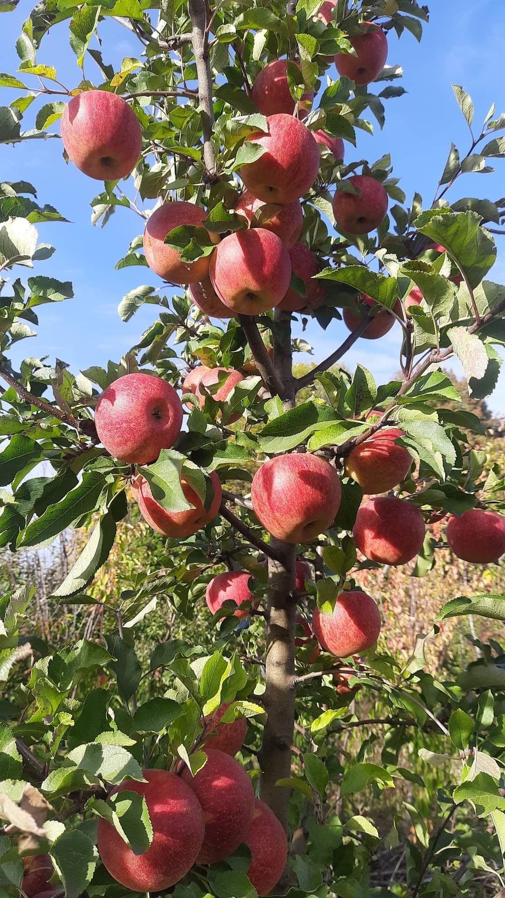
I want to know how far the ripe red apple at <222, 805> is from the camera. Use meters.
0.552 meters

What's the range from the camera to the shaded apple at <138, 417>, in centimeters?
60.5 centimeters

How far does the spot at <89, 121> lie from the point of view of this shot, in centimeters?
67.2 centimeters

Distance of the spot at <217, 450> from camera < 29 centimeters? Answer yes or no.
No

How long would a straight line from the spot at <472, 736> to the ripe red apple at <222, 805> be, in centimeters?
31.0 centimeters

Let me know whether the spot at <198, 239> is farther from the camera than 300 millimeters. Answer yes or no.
Yes

